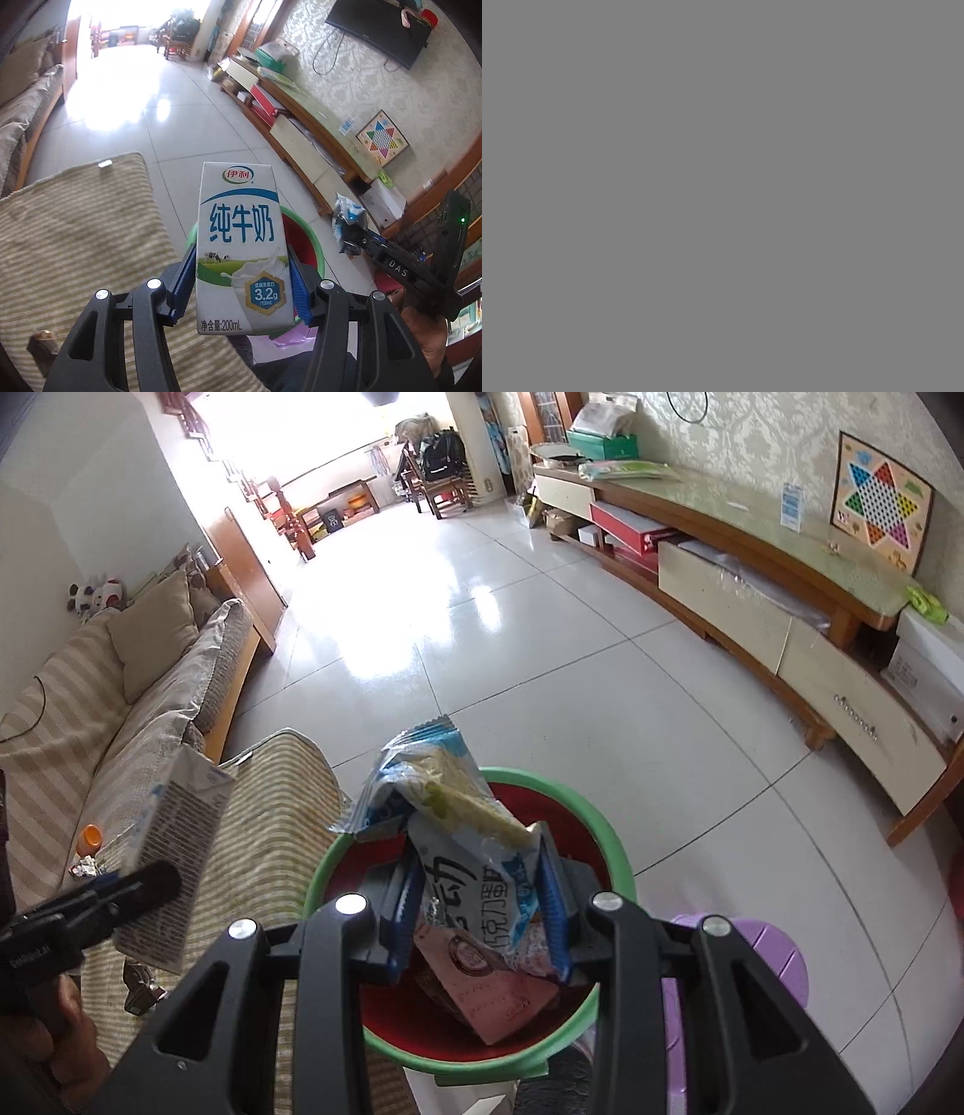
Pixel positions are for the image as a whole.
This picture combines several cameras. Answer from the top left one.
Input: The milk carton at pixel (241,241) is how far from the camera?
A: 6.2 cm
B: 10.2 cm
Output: B
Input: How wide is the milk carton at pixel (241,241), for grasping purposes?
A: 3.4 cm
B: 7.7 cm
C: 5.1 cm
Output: C
